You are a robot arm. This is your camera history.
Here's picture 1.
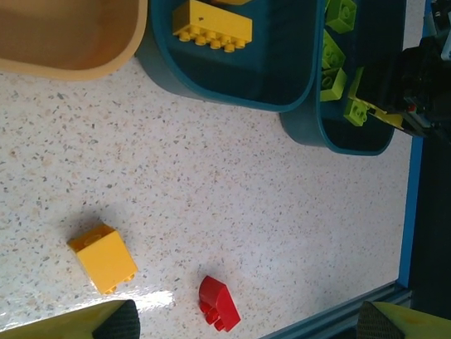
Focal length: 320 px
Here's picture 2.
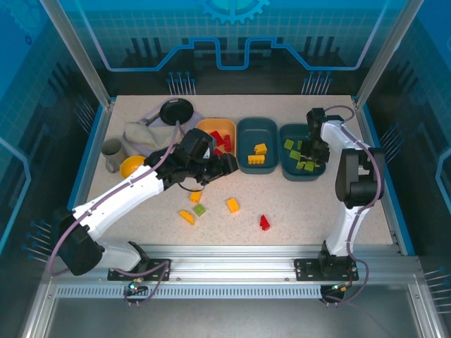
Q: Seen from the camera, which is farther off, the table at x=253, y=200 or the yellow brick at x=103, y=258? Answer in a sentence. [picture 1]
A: Between the yellow brick at x=103, y=258 and the table at x=253, y=200, the one that lies farther from the camera is the table.
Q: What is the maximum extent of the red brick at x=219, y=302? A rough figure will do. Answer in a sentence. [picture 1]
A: The longest visible dimension of the red brick at x=219, y=302 is 6 cm.
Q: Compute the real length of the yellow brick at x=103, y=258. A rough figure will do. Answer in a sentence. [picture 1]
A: At full length, the yellow brick at x=103, y=258 measures close to 5 cm.
